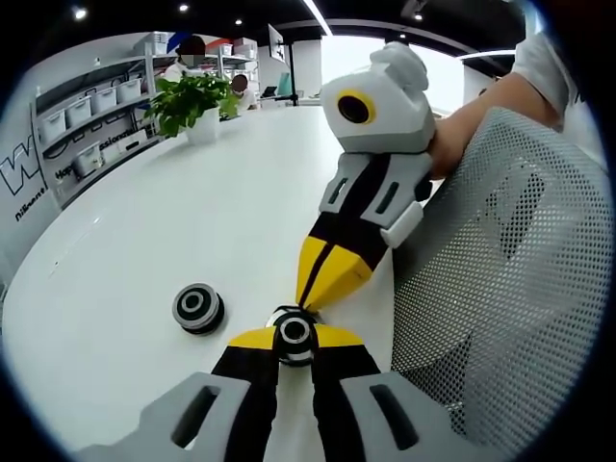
> I want to know how far pixel (x=272, y=66) is from the camera.
Roughly 393.5 centimetres.
> Does pixel (x=334, y=101) lie farther from the camera than pixel (x=283, y=275)?
No.
> For this image, determine the depth of pixel (x=195, y=95).
Roughly 49.1 centimetres.
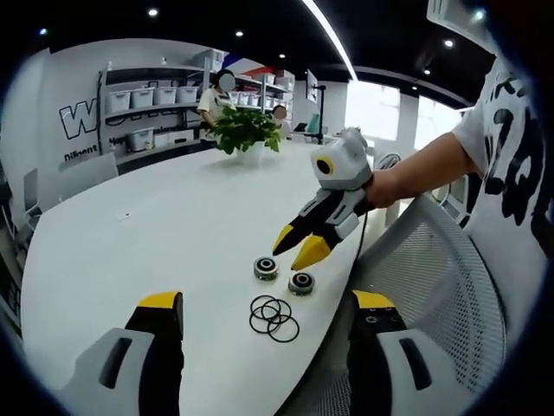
> I want to know how far pixel (x=178, y=94) is from the camera.
Roughly 178.6 centimetres.
> Does pixel (x=350, y=254) lie farther from the camera than pixel (x=260, y=275)?
Yes.
> For this image, determine the depth of pixel (x=376, y=78).
Roughly 362.6 centimetres.
